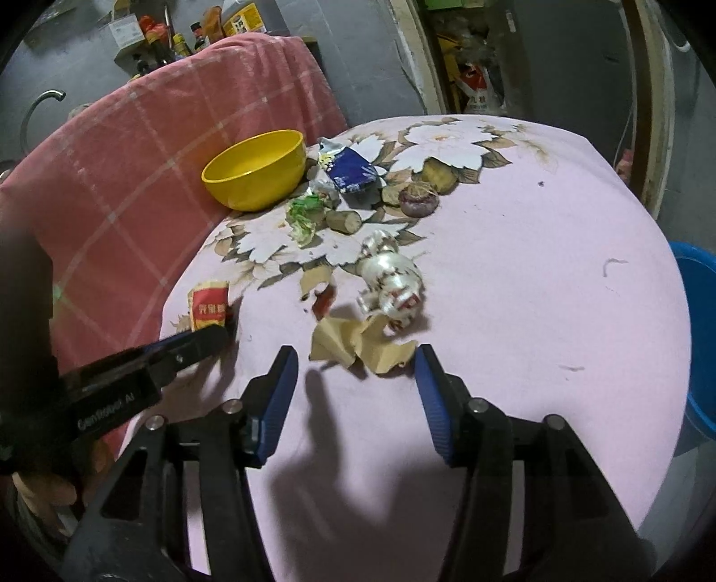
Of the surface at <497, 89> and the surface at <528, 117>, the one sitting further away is the surface at <497, 89>.
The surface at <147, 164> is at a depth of 229 mm.
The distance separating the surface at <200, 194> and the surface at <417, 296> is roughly 319 mm.
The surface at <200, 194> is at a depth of 311 mm.
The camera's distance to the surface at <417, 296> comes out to 130 mm.
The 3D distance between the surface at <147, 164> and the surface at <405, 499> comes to 371 mm.
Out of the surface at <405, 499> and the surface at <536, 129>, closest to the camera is the surface at <405, 499>.
